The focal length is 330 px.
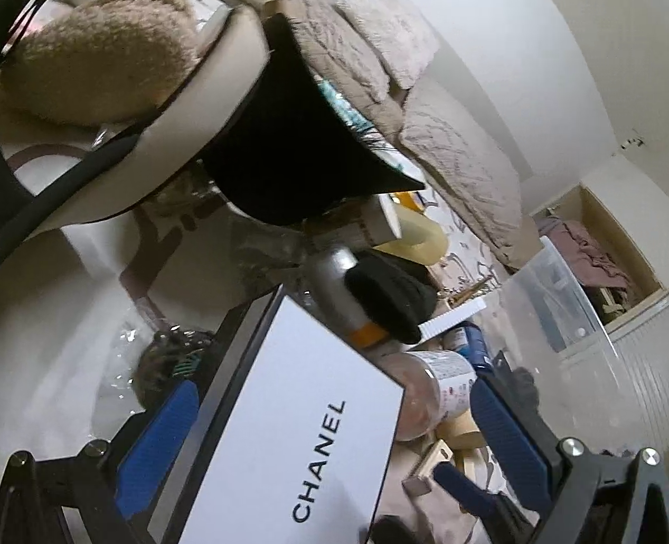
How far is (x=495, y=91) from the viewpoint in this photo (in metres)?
1.13

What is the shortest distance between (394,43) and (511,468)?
3.636 feet

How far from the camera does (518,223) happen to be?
115.3cm

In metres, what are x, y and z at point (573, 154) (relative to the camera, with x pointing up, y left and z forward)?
(0.627, -1.241, 1.269)

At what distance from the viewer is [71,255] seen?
12.8 centimetres

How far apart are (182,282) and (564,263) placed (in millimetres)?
484

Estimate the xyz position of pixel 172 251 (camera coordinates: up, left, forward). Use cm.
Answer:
(1.3, 9.9, 18.1)

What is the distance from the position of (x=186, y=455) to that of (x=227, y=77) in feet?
0.45

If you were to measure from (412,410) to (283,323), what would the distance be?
0.13 meters

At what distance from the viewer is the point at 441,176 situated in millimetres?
972

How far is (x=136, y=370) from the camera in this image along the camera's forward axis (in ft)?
0.42

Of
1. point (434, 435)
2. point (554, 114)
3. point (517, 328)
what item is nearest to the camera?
point (434, 435)

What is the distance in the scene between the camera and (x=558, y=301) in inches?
15.28

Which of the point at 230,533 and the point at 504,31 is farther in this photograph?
the point at 504,31

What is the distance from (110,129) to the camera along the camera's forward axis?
15.9cm

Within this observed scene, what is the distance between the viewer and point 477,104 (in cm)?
118.1

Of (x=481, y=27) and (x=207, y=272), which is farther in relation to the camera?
(x=481, y=27)

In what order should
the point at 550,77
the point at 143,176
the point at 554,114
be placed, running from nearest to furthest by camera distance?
the point at 143,176 < the point at 550,77 < the point at 554,114

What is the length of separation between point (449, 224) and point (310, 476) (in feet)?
2.70

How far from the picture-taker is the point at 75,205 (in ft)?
0.28

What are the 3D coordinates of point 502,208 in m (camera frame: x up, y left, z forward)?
(0.244, -0.638, 1.096)

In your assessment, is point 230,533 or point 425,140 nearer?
point 230,533

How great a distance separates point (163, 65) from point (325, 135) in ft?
0.39
